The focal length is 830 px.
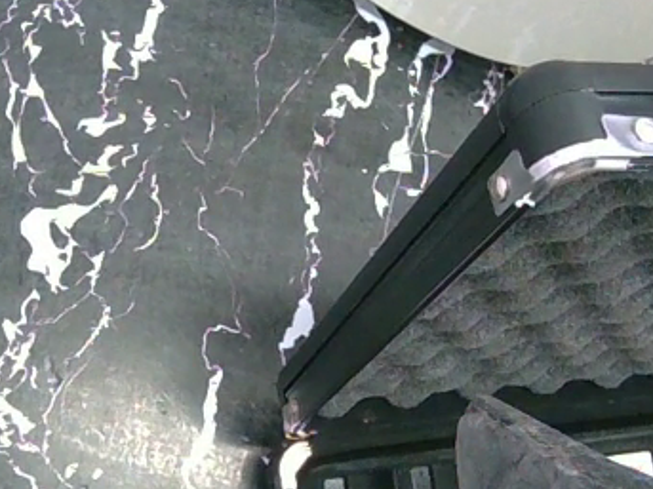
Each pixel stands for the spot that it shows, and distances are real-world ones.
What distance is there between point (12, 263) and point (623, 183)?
0.840 feet

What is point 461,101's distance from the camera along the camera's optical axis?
0.47 meters

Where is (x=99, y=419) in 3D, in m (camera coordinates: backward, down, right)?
(-0.352, 0.078, -0.101)

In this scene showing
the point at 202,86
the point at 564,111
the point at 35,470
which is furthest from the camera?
the point at 202,86

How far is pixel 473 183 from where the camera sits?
20.5 centimetres

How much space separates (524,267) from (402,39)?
244mm

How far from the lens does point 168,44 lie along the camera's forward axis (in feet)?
1.37

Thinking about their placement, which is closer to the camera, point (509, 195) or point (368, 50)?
point (509, 195)

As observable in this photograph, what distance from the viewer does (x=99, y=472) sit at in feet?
1.13

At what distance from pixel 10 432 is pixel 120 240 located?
10.1cm

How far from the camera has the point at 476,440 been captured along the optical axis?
0.459ft

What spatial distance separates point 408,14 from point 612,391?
0.22 meters

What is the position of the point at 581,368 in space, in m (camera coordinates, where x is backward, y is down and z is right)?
(-0.380, 0.056, 0.113)

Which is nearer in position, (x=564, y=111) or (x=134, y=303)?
(x=564, y=111)

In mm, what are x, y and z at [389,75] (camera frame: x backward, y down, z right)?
(-460, -90, 32)

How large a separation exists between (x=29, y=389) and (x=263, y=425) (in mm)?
108

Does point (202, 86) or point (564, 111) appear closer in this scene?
point (564, 111)

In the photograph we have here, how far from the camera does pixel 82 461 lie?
344 millimetres

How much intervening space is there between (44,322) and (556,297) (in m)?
0.21

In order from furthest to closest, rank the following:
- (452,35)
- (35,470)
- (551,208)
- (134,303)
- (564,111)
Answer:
(452,35) > (134,303) > (35,470) > (551,208) > (564,111)

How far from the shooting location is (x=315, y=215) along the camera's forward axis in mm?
419

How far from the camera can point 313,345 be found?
0.994ft

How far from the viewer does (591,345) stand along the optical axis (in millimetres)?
357
